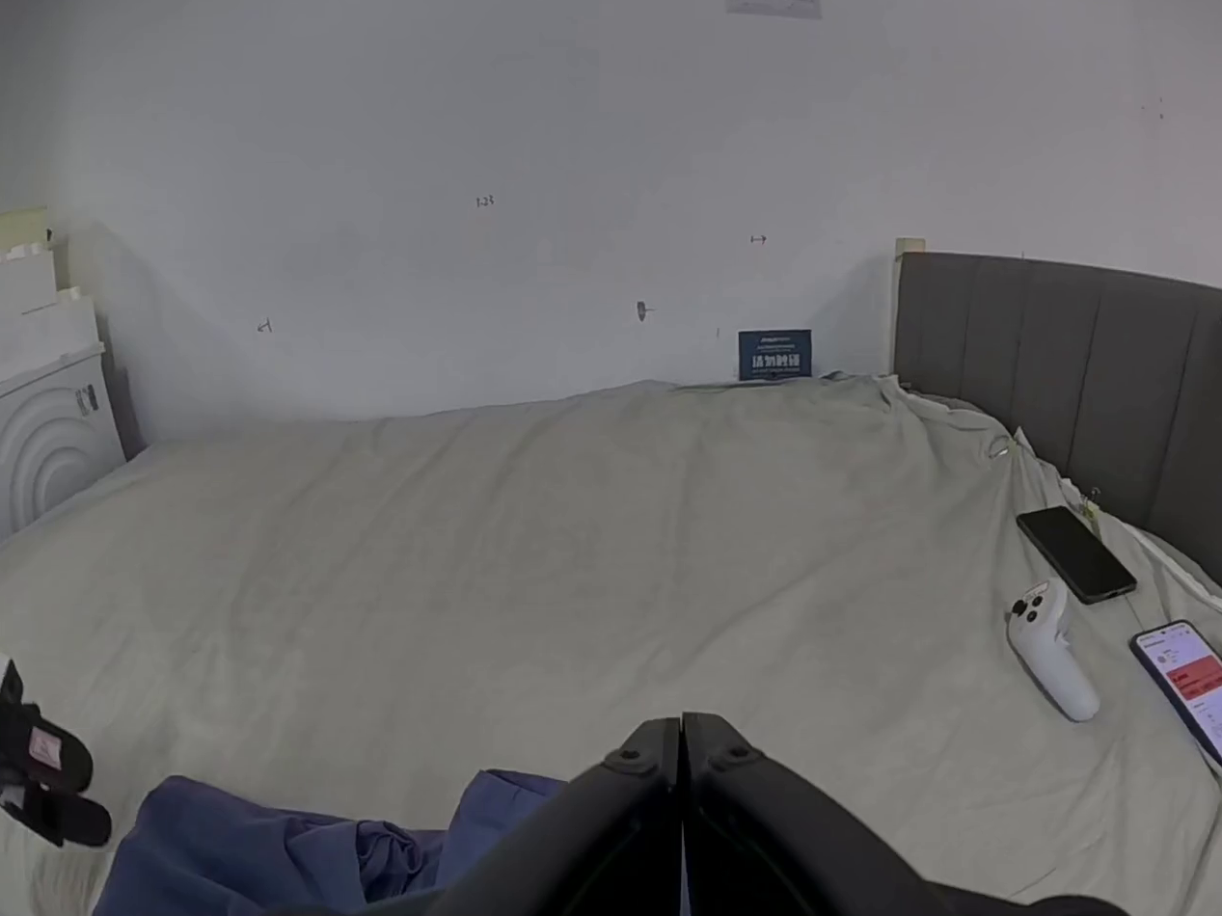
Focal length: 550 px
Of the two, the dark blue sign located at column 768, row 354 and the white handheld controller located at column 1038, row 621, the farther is the dark blue sign.
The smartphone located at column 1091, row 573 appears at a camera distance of 0.45 m.
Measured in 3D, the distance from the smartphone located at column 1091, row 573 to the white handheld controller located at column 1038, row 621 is 0.15 m.
